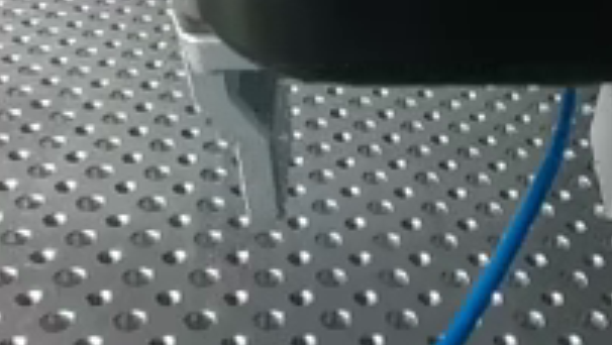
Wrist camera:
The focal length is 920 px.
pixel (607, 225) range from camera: 322 millimetres.
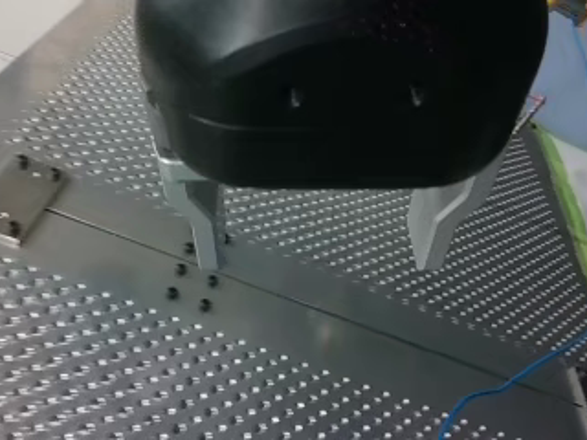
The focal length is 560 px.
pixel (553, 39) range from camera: 1412 millimetres.
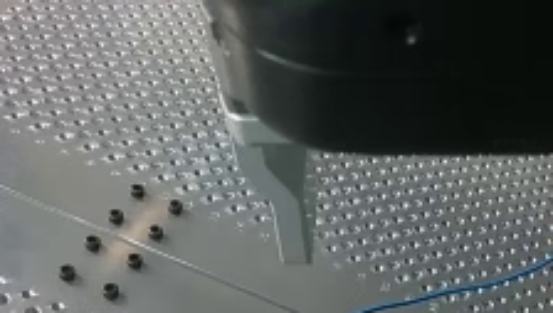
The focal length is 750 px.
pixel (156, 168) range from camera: 601 millimetres.
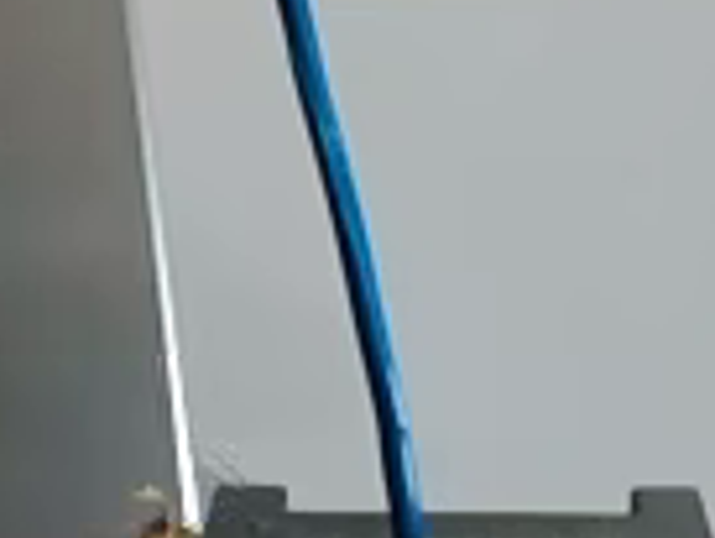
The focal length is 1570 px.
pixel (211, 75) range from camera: 346 millimetres.
